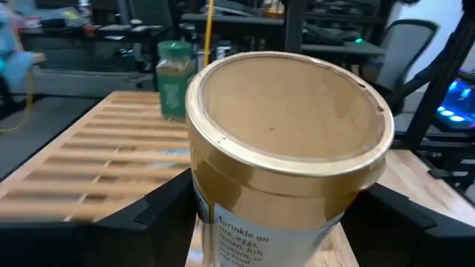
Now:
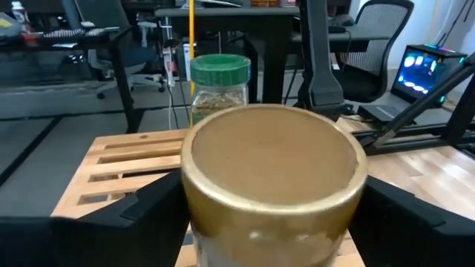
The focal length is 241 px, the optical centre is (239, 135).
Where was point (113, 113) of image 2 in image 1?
hidden
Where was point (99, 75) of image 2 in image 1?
[140, 67]
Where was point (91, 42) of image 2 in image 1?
[136, 37]
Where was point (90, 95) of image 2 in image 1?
[131, 83]
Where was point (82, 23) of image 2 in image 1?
[132, 20]
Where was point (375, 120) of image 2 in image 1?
hidden
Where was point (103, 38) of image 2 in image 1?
[146, 35]
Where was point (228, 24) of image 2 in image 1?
[240, 30]
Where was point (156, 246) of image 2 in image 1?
on the gripper
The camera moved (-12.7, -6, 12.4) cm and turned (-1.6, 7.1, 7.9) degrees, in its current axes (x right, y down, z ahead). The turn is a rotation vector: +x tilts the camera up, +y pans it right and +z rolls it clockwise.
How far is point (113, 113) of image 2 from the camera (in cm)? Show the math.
In image 1: hidden, so can't triangulate
Depth by eye ≈ 217.7 cm
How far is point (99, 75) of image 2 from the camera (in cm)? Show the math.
In image 1: (140, 67)
Lens distortion: small
Corrected for the turn = (140, 67) rotated by (1.6, -7.1, -7.9) degrees = (92, 73)
Disparity in x = 92 - 99 = -7 px, too small to triangulate
Depth by eye ≈ 267.2 cm
